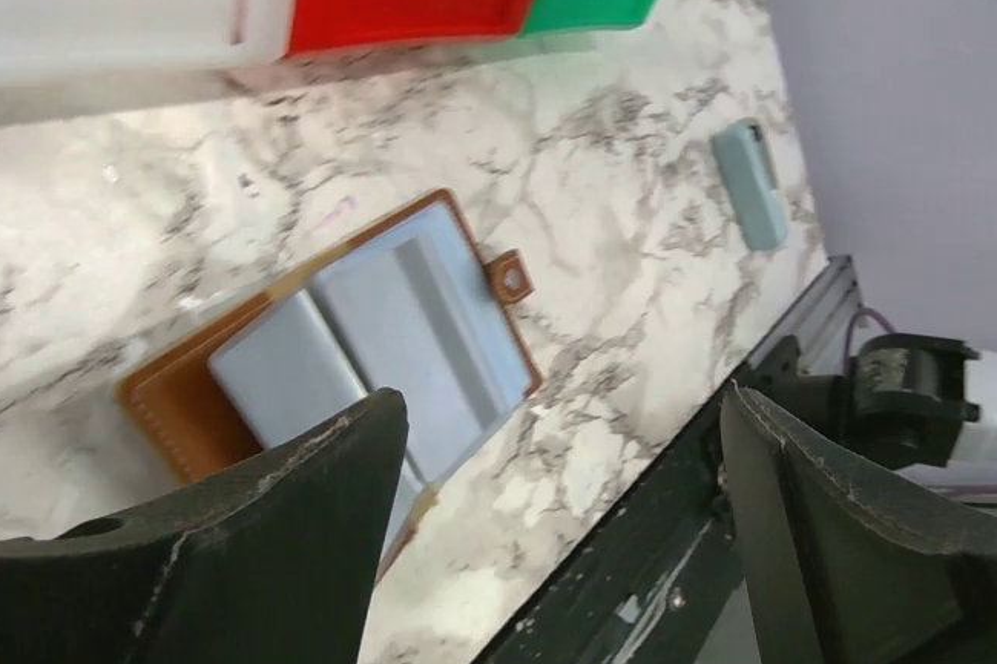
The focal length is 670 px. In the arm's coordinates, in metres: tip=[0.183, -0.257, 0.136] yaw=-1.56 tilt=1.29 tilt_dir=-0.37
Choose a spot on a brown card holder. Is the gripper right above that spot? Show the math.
Brown card holder: at (174, 402)
Going straight down, the gripper lands at: (281, 428)
Gap right in the picture ≈ -0.038 m
Gap up in the picture ≈ 0.004 m
Picture right, in the arm's axes = (cos(yaw), sin(yaw)) = (cos(-1.56), sin(-1.56)) = (0.011, -1.000)
Picture up, in the arm's axes = (-sin(yaw), cos(yaw)) = (1.000, 0.011)
Move = gap right * picture right + gap up * picture up = -0.038 * (0.011, -1.000) + 0.004 * (1.000, 0.011) = (0.004, 0.038) m
Goal = tip + move = (0.183, -0.257) + (0.004, 0.038) = (0.187, -0.219) m
Length of the move = sqrt(0.004^2 + 0.038^2) = 0.038 m
Lined up (within 0.02 m)? 0.038 >= 0.02, so no
